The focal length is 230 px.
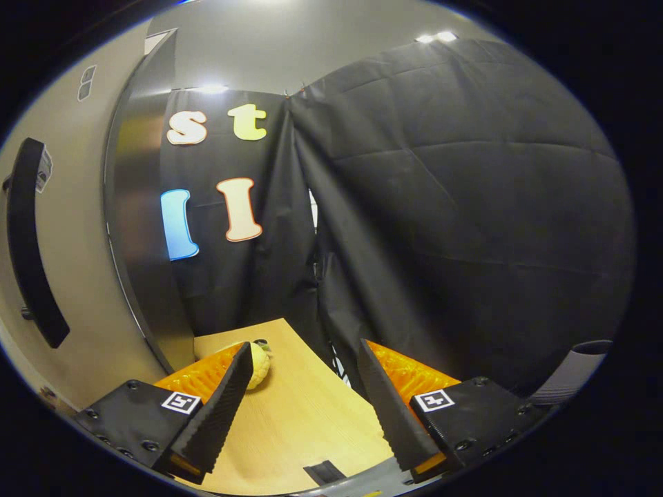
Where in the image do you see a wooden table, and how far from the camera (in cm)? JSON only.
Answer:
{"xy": [297, 414], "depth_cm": 39.6}

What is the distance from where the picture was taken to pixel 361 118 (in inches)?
26.53

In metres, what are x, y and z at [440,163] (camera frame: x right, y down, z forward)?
(0.317, -0.273, 0.529)

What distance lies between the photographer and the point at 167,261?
1.440 ft

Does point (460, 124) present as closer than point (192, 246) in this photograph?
Yes

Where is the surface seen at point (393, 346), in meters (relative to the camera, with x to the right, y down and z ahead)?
(0.246, 0.416, 0.739)

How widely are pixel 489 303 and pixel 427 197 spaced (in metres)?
0.394

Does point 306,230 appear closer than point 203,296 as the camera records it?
No

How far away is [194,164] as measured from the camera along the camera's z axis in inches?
28.03

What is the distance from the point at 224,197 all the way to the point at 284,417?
90.5cm

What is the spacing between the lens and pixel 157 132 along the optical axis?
33.5 cm

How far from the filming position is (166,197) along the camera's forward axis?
62.9 centimetres

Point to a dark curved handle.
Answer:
(31, 241)

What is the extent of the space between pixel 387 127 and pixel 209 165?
0.715 m

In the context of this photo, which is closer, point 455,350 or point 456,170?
point 456,170

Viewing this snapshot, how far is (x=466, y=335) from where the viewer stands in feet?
1.817

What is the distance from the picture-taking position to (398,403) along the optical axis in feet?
0.223

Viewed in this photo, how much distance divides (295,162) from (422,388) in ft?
3.516

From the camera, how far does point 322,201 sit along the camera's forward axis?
91.1 cm
